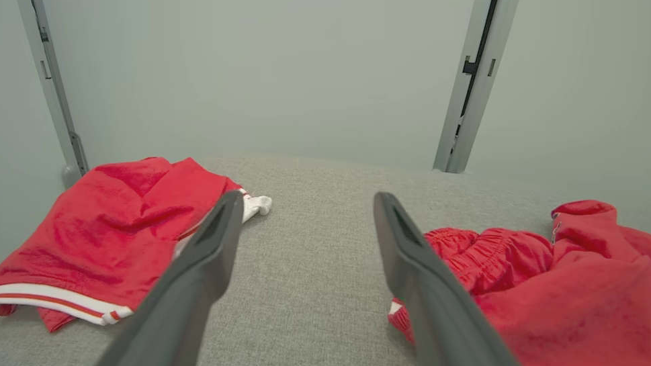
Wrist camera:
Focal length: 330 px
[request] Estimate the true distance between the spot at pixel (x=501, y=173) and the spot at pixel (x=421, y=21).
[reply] Approximately 39.3 centimeters.
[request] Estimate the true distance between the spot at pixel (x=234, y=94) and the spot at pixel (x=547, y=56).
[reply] Approximately 66.6 centimeters.
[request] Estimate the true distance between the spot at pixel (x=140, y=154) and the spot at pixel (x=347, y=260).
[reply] Approximately 78.0 centimeters.
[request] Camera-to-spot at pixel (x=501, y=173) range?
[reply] It's roughly 79.4 centimeters from the lens.
